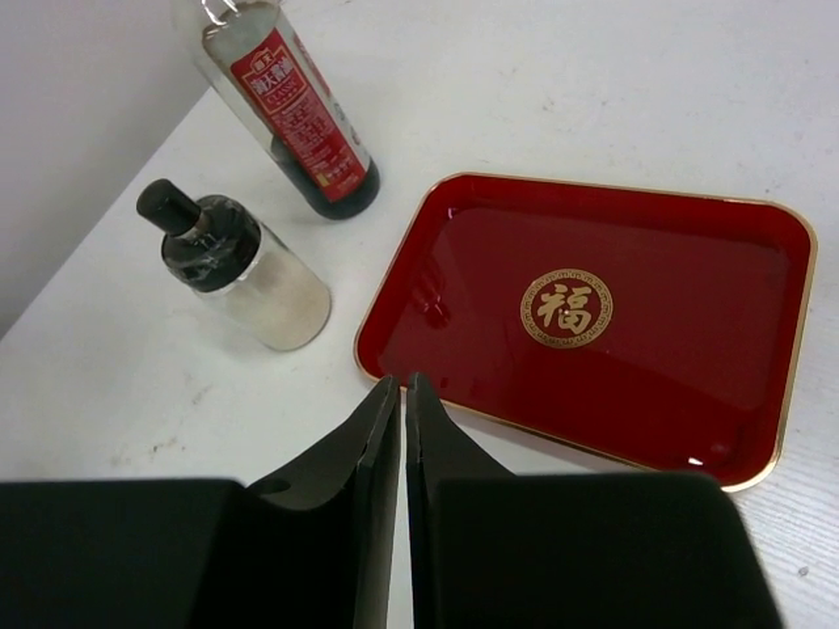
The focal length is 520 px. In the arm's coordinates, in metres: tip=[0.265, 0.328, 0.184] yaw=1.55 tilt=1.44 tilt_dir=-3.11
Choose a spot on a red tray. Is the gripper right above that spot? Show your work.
Red tray: at (682, 329)
Where the gripper would land: (517, 502)
Offset right in the picture ≈ 0.104 m
Offset up in the picture ≈ 0.084 m
Picture right, in the arm's axes = (cos(yaw), sin(yaw)) = (cos(1.55), sin(1.55)) = (0.021, 1.000)
Picture up, in the arm's axes = (-sin(yaw), cos(yaw)) = (-1.000, 0.021)
Move = offset right × picture right + offset up × picture up = 0.104 × (0.021, 1.000) + 0.084 × (-1.000, 0.021) = (-0.082, 0.106) m
Target = tip + move = (0.265, 0.328) + (-0.082, 0.106) = (0.183, 0.434) m
Distance to move = √((-0.082)² + 0.106²) = 0.134 m
Lined up (within 0.02 m)? 0.134 ≥ 0.02, so no
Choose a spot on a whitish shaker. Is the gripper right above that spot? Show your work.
Whitish shaker: at (243, 269)
Where the gripper would land: (517, 502)
Offset right in the picture ≈ -0.133 m
Offset up in the picture ≈ 0.127 m
Picture right, in the arm's axes = (cos(yaw), sin(yaw)) = (cos(1.55), sin(1.55)) = (0.021, 1.000)
Picture up, in the arm's axes = (-sin(yaw), cos(yaw)) = (-1.000, 0.021)
Move = offset right × picture right + offset up × picture up = -0.133 × (0.021, 1.000) + 0.127 × (-1.000, 0.021) = (-0.130, -0.130) m
Target = tip + move = (0.265, 0.328) + (-0.130, -0.130) = (0.135, 0.198) m
Distance to move = √((-0.130)² + (-0.130)²) = 0.184 m
Lined up (within 0.02 m)? 0.184 ≥ 0.02, so no
